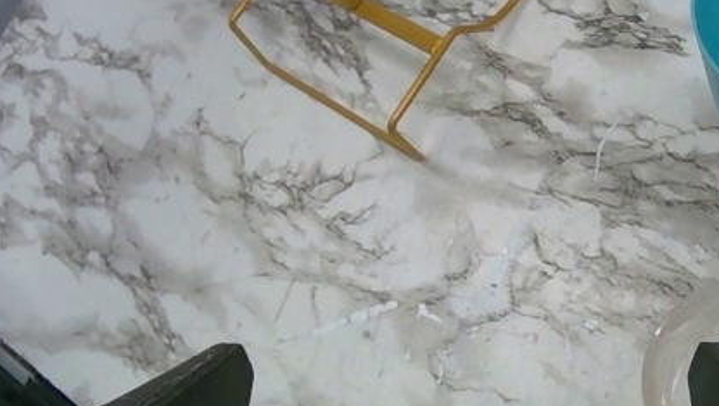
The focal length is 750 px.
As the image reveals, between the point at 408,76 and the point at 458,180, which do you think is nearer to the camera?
the point at 458,180

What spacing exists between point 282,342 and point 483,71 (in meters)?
0.21

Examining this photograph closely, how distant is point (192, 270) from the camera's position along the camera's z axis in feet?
1.75

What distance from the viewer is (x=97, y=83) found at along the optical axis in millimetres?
639

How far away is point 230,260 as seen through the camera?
52.1cm

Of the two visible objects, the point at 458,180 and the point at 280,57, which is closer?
the point at 458,180

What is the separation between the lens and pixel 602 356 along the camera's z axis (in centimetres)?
37.9

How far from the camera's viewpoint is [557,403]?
383 millimetres

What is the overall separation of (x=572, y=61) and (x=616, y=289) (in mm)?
142

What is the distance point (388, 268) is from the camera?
1.508ft

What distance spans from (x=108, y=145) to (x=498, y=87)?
0.31 m

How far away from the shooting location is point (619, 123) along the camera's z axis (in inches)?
16.32

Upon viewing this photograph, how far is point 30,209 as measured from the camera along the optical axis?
633mm

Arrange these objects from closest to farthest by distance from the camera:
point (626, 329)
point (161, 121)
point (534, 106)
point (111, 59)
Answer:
point (626, 329)
point (534, 106)
point (161, 121)
point (111, 59)

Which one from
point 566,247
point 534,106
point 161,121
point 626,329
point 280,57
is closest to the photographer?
point 626,329

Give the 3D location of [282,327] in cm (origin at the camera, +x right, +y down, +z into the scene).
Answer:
(-4.6, 7.9, 48.4)

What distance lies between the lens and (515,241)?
0.42 metres

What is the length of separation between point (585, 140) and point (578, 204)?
0.04 metres

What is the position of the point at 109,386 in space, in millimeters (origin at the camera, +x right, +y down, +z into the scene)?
(-166, 126, 539)

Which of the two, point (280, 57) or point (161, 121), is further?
point (161, 121)

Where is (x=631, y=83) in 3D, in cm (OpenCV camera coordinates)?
(15.6, -6.9, 41.8)

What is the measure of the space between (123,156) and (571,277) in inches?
14.08

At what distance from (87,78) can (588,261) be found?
43.6 cm
